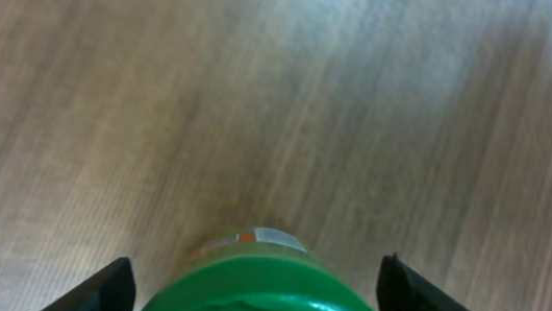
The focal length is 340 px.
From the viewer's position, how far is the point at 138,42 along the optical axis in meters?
0.14

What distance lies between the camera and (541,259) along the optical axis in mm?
172

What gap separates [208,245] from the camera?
0.12 meters

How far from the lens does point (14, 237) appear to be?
0.12m

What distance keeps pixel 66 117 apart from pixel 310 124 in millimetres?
101

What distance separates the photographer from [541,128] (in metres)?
0.18

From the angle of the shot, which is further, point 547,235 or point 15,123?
point 547,235

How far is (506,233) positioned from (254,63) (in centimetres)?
14.6

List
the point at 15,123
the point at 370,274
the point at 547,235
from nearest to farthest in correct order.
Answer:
the point at 15,123 → the point at 370,274 → the point at 547,235

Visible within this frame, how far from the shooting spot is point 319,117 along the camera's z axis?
0.15 metres

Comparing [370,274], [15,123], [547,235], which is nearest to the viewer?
[15,123]

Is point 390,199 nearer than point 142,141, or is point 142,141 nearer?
point 142,141

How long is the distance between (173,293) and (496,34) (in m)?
0.19

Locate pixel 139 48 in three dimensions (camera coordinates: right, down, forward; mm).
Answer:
(-57, -44, 136)

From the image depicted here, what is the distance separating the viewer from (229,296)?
0.06 meters

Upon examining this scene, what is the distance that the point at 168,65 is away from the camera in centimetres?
13.9

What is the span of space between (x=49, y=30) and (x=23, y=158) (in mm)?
52

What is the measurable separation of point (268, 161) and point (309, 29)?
0.205 feet

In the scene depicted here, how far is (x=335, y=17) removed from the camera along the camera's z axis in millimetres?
156

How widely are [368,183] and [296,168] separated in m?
0.03

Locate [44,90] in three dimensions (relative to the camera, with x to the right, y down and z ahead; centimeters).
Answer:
(-9.2, -2.6, 12.8)

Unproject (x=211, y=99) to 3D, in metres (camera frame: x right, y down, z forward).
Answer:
(-0.027, -0.024, 0.142)
